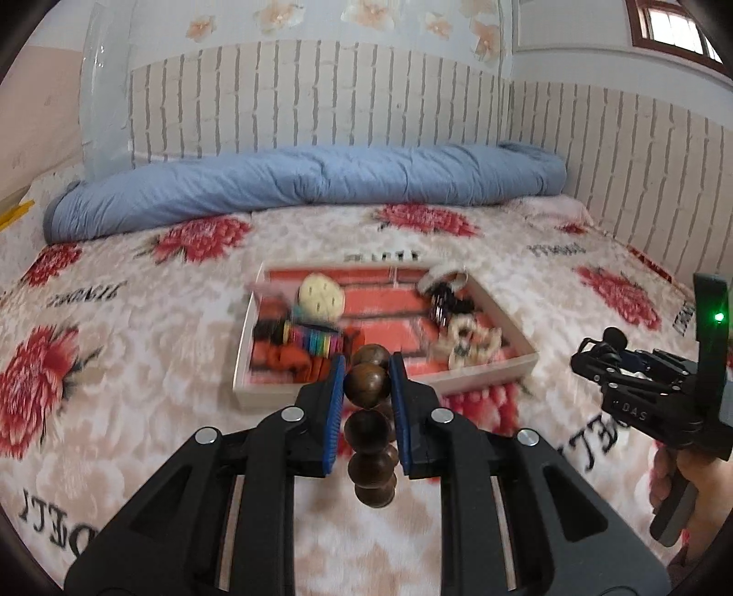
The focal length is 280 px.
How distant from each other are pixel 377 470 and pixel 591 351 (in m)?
0.20

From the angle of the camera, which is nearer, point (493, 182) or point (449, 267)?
point (449, 267)

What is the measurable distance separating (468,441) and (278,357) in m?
0.22

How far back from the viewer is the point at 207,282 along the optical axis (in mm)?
412

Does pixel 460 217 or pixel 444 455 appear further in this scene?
pixel 460 217

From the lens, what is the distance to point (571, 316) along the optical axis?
0.40m

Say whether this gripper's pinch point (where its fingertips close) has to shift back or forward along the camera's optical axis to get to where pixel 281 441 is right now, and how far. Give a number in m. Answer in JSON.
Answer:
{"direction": "back", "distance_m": 0.067}

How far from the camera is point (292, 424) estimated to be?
71mm

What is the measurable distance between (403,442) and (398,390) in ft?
0.08

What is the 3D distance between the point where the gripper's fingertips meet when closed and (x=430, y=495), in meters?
0.15

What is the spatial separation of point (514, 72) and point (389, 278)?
1.49m

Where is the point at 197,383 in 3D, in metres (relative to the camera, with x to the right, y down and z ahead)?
(-0.179, 0.097, 0.251)

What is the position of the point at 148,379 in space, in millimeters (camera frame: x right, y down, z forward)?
(-247, 99, 240)

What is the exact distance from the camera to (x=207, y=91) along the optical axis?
777 mm

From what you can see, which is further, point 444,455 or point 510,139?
point 510,139

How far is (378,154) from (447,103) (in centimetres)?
60.3

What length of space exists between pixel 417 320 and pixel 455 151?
0.82 m

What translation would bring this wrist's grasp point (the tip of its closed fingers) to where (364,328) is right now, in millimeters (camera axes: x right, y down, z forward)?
(-2, 11, 222)

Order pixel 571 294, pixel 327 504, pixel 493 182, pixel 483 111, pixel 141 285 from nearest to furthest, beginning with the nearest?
1. pixel 327 504
2. pixel 141 285
3. pixel 571 294
4. pixel 493 182
5. pixel 483 111

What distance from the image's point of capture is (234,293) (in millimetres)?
395

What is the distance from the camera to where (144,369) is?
0.818 feet

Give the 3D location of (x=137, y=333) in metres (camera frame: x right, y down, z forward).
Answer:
(-0.317, 0.058, 0.295)

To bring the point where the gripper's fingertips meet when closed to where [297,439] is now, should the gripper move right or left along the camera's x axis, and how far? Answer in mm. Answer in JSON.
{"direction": "left", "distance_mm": 19}

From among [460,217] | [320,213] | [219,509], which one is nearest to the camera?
[219,509]

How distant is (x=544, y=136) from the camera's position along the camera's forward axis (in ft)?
3.30

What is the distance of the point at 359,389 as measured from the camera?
0.353 feet

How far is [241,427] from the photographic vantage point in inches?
8.68
